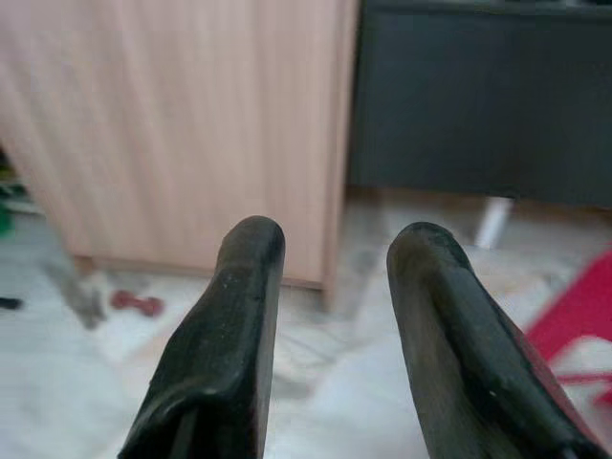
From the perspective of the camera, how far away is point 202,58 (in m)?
0.529

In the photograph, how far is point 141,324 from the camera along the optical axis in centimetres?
79.9

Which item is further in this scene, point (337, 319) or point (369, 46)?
point (337, 319)

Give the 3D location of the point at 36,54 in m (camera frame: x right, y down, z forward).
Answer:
(-0.392, -0.254, 0.555)

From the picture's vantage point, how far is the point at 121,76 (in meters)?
0.560

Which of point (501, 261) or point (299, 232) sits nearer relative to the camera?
point (299, 232)

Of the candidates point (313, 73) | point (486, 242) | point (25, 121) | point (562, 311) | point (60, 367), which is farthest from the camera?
point (486, 242)

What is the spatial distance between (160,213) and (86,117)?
201mm

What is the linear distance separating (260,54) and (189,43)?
9.7cm

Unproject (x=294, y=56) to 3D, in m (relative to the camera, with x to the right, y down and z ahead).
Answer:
(-0.021, -0.228, 0.511)

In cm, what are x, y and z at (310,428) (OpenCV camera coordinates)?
(0.1, 33.4, 65.5)

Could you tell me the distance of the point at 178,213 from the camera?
0.718 m

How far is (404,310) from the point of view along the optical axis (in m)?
0.094

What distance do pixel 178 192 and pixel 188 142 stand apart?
0.351 feet

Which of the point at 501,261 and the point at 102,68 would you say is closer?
the point at 102,68

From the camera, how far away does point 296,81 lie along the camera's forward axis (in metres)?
0.532

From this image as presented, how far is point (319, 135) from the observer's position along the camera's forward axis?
57.9 cm

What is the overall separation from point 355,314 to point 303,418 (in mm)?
250

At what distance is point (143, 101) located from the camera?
0.582 meters

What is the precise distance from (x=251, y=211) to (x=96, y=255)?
1.269 feet

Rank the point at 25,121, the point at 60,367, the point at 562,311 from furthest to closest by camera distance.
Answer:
the point at 60,367, the point at 25,121, the point at 562,311

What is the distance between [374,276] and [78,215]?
2.112 ft

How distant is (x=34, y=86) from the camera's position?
0.588 m
